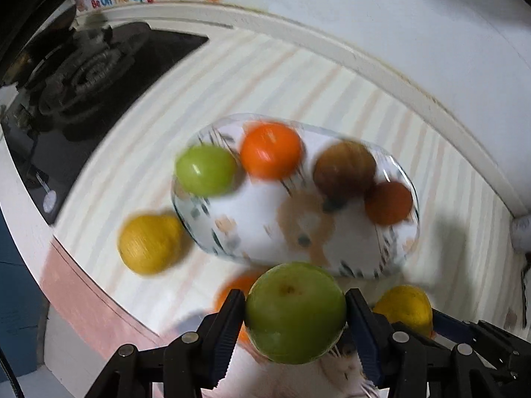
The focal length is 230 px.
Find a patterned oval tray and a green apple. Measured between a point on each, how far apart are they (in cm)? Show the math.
Patterned oval tray: pixel (264, 223), depth ≈ 23.3 cm
Green apple: pixel (295, 317), depth ≈ 9.2 cm
Gap in the image plane ≈ 5.5 cm
Depth gap = 23.3 - 9.2 = 14.1 cm
Total distance = √(gap in the image plane² + depth gap²) = √(5.5² + 14.1²) = 15.1 cm
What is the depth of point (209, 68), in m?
0.265
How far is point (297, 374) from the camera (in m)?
0.218
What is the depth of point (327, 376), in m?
0.223
